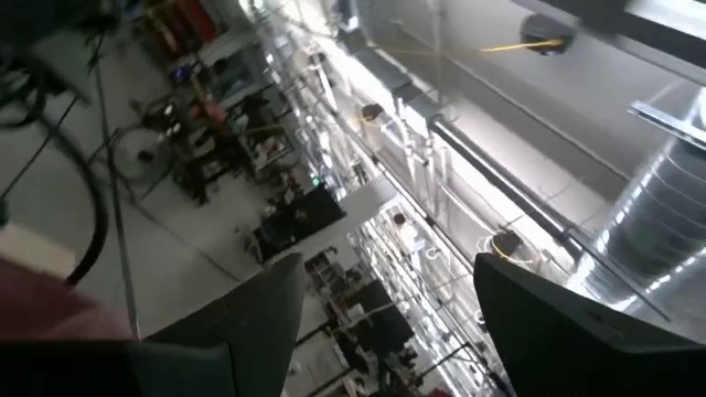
Q: How much distance lies between pixel column 510, row 88 and pixel column 200, row 76, point to point?
A. 4.1 ft B. 7.4 ft C. 13.1 ft D. 2.3 ft
A: C. 13.1 ft
Q: Verify: pixel column 200, row 76 has smaller depth from the camera than pixel column 644, row 71.
A. Yes B. No
A: B. No
Q: Tell me how far into the scene pixel column 49, row 229 sits, measured from the camera.
A. 14.0 ft B. 9.6 ft C. 6.6 ft
A: C. 6.6 ft
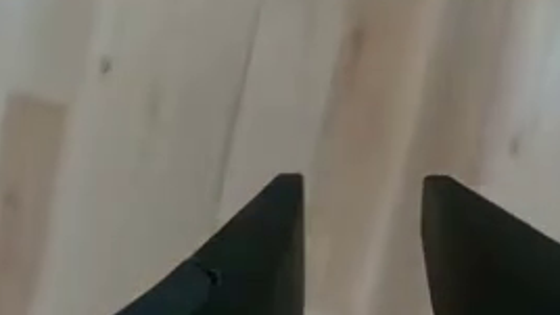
Q: How much distance lies between pixel column 76, row 170 and pixel column 446, row 236, point to point?
A. 2.0 ft B. 0.3 ft C. 1.0 ft D. 0.5 ft
A: C. 1.0 ft
Q: Tell me how far into the scene pixel column 446, row 236 sits, measured from the camera.
A. 0.2 ft B. 0.3 ft
A: B. 0.3 ft
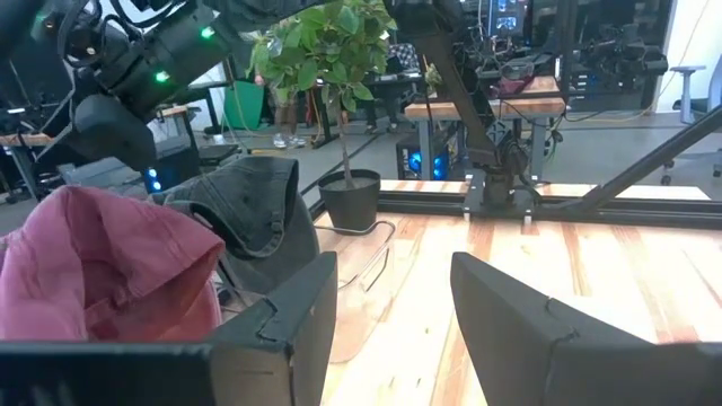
Q: How much distance lies between pixel column 470, row 259 and pixel column 530, row 42, point to point?
A. 11.8 ft B. 18.0 ft
A: A. 11.8 ft
Q: Tell me how far into the scene pixel column 341, row 54 sits, measured from the camera.
A. 1.7 ft B. 0.3 ft C. 1.0 ft D. 0.5 ft
A: A. 1.7 ft
